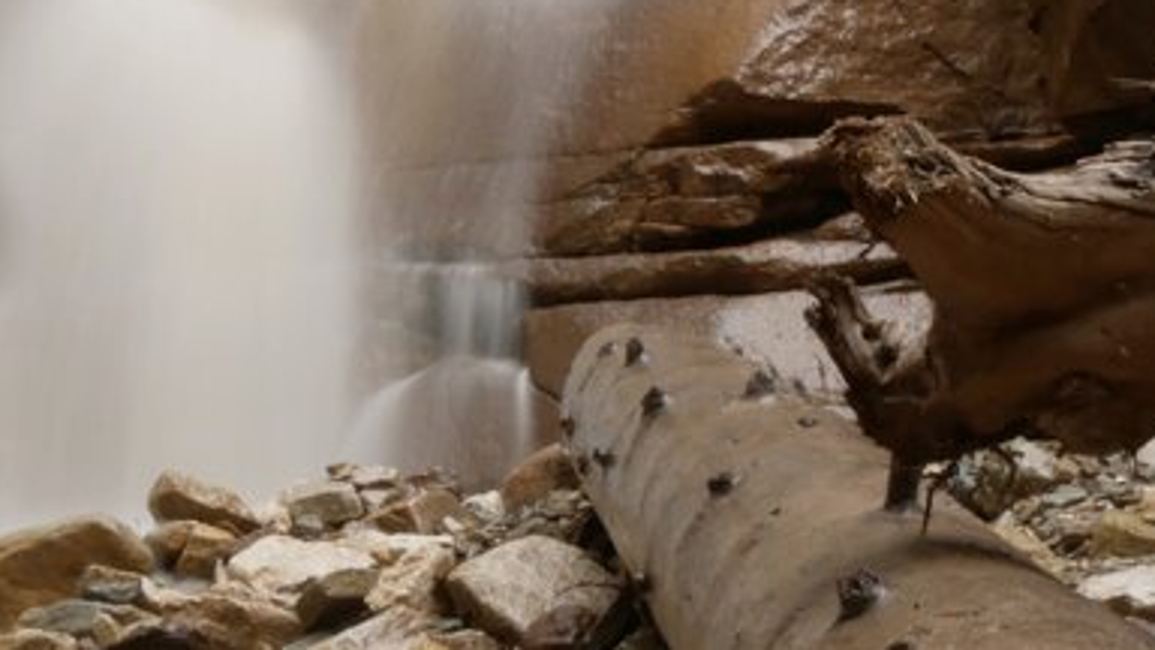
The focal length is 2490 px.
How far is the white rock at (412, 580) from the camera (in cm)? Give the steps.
Endpoints: (371, 612), (454, 552)
Real size ≈ 25.2 cm
Size in pixels = sqrt((454 - 371)^2 + (612 - 552)^2) = 102 px
Depth = focal length * real size / size in pixels = 2490 * 25.2 / 102 = 615.2 cm
